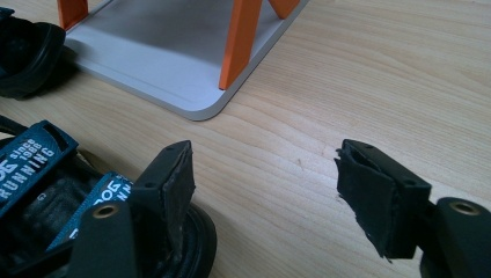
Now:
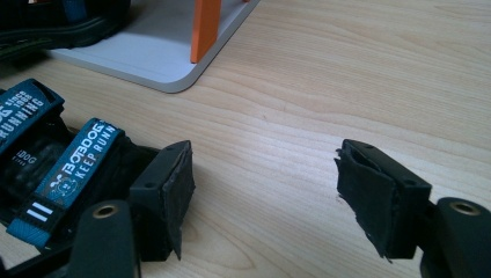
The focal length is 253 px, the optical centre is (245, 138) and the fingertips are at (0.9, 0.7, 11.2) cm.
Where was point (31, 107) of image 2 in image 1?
[39, 159]
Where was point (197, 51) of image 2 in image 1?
[227, 77]
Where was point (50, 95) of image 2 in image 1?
[62, 141]
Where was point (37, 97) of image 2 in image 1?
[47, 146]
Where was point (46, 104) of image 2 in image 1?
[57, 154]
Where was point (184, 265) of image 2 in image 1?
out of view
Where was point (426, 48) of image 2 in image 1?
out of view
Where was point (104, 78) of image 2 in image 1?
[125, 95]
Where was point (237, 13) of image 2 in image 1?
[273, 31]
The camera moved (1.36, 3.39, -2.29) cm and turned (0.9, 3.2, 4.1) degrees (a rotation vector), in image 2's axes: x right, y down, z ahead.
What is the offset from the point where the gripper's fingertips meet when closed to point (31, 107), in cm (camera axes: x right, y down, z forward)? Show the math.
Match in image 1: (39, 159)
Lens distortion: small
Corrected for the turn = (39, 159) rotated by (-0.9, -3.2, -4.1) degrees = (16, 180)
Shift in y = 180 − 107 = 73 px
Pixels from centre = 180 − 138 = 42 px
Depth = (focal length × move down − pixels from centre × move ahead) / shift = (253 × 3.39 − 42 × (-2.29)) / 73 = (857.67 − (-96.18)) / 73 = 953.85 / 73 = 13.1 cm
Right of the camera = (x − centre x) × depth / focal length = (31 − 245) × 13.1 / 253 = -11.1 cm
Down from the camera = (y − centre y) × depth / focal length = (107 − 138) × 13.1 / 253 = -1.6 cm
Offset = (right, down, depth) − fingertips = (-11.1, -1.6, 13.1) − (0.9, 0.7, 11.2) = (-12.0, -2.3, 1.9) cm
Would the fingertips close on that exact spot? no
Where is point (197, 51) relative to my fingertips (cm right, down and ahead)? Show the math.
Match in image 1: (227, 77)
Lens distortion: small
Corrected for the turn = (227, 77) rotated by (-0.9, -3.2, -4.1) degrees = (209, 83)
Shift in y = 83 − 51 = 32 px
Pixels from centre = 83 − 138 = -55 px
Depth = (focal length × move down − pixels from centre × move ahead) / shift = (253 × 3.39 − (-55) × (-2.29)) / 32 = (857.67 − 125.95) / 32 = 731.72 / 32 = 22.9 cm
Right of the camera = (x − centre x) × depth / focal length = (197 − 245) × 22.9 / 253 = -4.3 cm
Down from the camera = (y − centre y) × depth / focal length = (51 − 138) × 22.9 / 253 = -7.9 cm
Offset = (right, down, depth) − fingertips = (-4.3, -7.9, 22.9) − (0.9, 0.7, 11.2) = (-5.2, -8.6, 11.7) cm
Would the fingertips close on that exact spot? no
